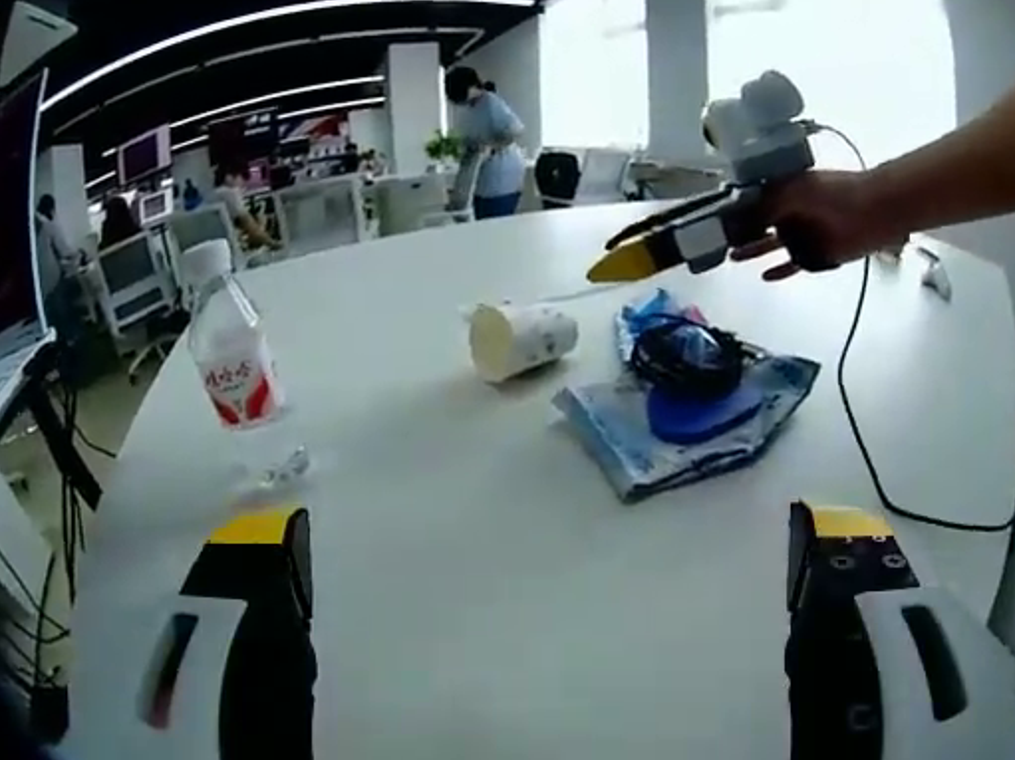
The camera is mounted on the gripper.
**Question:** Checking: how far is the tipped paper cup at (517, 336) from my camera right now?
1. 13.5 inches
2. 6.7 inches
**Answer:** 1. 13.5 inches

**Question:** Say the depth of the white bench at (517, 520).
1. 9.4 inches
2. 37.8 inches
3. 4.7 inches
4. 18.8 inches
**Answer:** 1. 9.4 inches

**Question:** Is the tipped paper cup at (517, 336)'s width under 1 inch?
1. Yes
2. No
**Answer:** 2. No

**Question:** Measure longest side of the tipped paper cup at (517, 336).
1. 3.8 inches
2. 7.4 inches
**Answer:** 1. 3.8 inches

